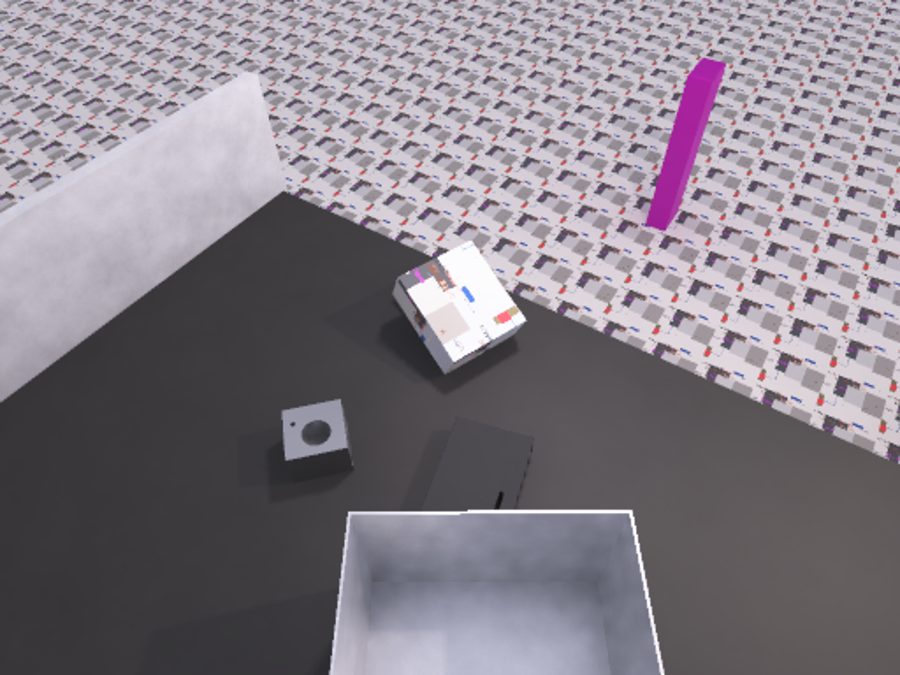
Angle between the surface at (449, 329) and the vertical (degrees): 67
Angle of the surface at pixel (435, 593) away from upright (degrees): 90
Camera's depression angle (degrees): 50
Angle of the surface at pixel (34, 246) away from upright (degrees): 0
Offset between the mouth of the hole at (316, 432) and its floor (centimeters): 2.5
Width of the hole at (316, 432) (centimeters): 2.9
